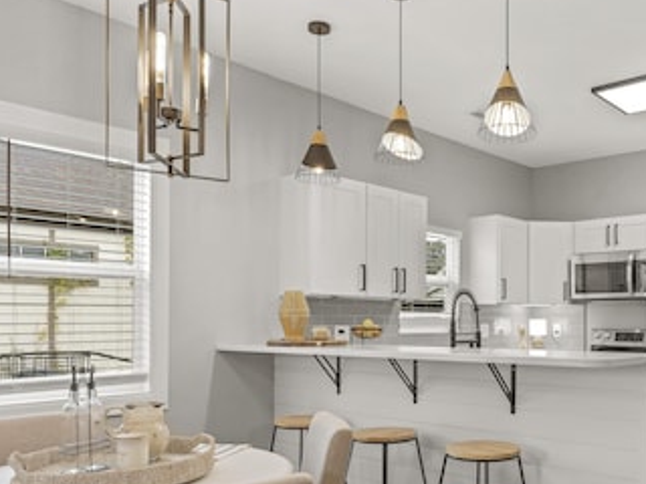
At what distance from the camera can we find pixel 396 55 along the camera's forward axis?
4.06m

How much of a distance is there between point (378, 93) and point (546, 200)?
260cm

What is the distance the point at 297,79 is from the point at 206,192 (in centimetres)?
99

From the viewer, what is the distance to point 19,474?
1.95 m

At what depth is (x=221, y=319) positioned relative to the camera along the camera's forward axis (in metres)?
4.17

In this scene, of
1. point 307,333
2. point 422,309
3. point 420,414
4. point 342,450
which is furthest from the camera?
point 422,309

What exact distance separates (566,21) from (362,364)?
2.09 meters

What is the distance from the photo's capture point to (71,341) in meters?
3.68

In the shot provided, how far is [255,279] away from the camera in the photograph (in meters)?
4.35

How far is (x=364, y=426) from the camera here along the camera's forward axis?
3.64 metres

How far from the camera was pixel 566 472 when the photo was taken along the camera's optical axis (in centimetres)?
269

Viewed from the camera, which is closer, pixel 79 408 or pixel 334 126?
pixel 79 408

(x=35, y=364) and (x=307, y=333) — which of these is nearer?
(x=35, y=364)

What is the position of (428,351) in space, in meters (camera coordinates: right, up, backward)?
(0.50, -0.51, -3.11)

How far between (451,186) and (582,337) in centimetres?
181

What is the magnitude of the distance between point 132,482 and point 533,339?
476 centimetres

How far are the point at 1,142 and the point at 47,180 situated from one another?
261 mm

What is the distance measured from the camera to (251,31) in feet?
12.7

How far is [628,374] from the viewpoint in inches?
99.4

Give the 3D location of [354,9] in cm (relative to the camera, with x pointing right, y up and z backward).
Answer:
(18, 115, -351)

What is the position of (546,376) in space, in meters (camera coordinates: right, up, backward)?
(0.96, -0.58, -2.79)

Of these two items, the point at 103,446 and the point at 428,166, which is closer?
the point at 103,446

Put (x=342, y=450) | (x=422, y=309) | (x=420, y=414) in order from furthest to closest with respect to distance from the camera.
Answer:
(x=422, y=309)
(x=420, y=414)
(x=342, y=450)
